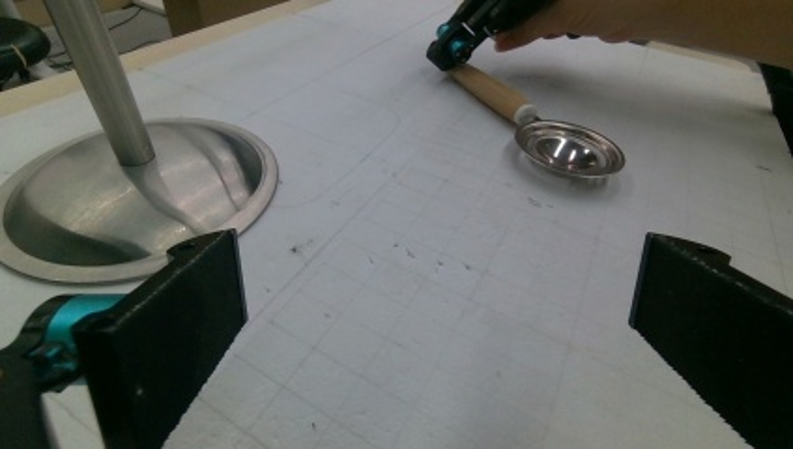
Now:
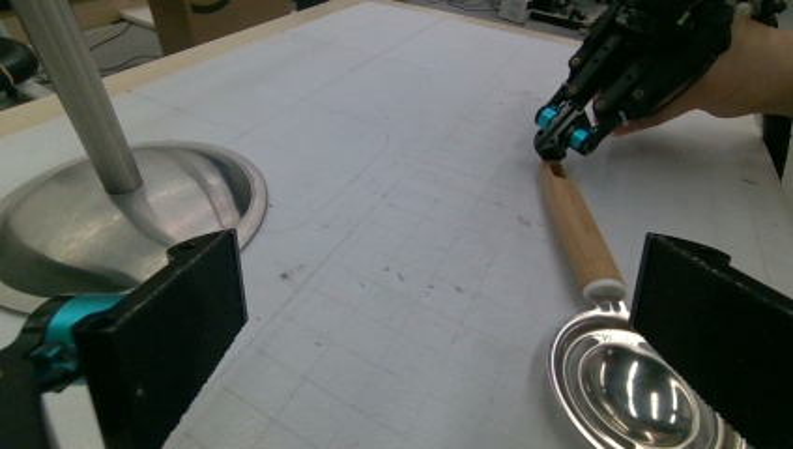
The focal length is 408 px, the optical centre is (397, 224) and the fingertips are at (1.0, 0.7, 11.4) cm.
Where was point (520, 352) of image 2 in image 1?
[528, 328]
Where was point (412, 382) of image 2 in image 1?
[420, 354]
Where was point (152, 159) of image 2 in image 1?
[164, 135]
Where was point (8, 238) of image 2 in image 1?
[24, 208]
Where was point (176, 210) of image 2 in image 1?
[188, 184]
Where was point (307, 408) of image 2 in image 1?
[316, 376]
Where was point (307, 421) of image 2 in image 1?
[316, 389]
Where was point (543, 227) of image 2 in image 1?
[553, 208]
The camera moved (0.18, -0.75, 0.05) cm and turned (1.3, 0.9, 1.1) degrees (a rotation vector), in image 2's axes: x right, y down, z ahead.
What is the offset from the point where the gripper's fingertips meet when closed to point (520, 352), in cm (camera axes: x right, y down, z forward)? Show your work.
In image 1: (528, 328)
Lens distortion: small
Corrected for the turn = (528, 328) rotated by (-1.3, -0.9, -1.1) degrees = (524, 335)
Parallax in y = 335 - 352 = -17 px
Pixels from centre = 335 - 224 = 111 px
Depth = (focal length * move down - pixels from centre * move ahead) / parallax = (408 * (-0.75) - 111 * 0.05) / (-17) = (-306 - 5.55) / (-17) = -311.55 / (-17) = 18.3 cm
Right of the camera = (x - centre x) * depth / focal length = (520 - 397) * 18.3 / 408 = 5.5 cm
Down from the camera = (y - centre y) * depth / focal length = (352 - 224) * 18.3 / 408 = 5.7 cm
Offset = (right, down, depth) - fingertips = (5.5, 5.7, 18.3) - (1.0, 0.7, 11.4) = (4.5, 5.0, 6.9) cm
If I closed now, would that point be between the fingertips? no
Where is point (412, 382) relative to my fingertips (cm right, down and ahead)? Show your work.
In image 1: (420, 354)
Lens distortion: small
Corrected for the turn = (420, 354) rotated by (-1.3, -0.9, -1.1) degrees = (416, 364)
Parallax in y = 364 - 382 = -18 px
Pixels from centre = 364 - 224 = 140 px
Depth = (focal length * move down - pixels from centre * move ahead) / parallax = (408 * (-0.75) - 140 * 0.05) / (-18) = (-306 - 7) / (-18) = -313 / (-18) = 17.4 cm
Right of the camera = (x - centre x) * depth / focal length = (412 - 397) * 17.4 / 408 = 0.6 cm
Down from the camera = (y - centre y) * depth / focal length = (382 - 224) * 17.4 / 408 = 6.7 cm
Offset = (right, down, depth) - fingertips = (0.6, 6.7, 17.4) - (1.0, 0.7, 11.4) = (-0.4, 6.0, 6.0) cm
If I closed now, would that point be between the fingertips? no
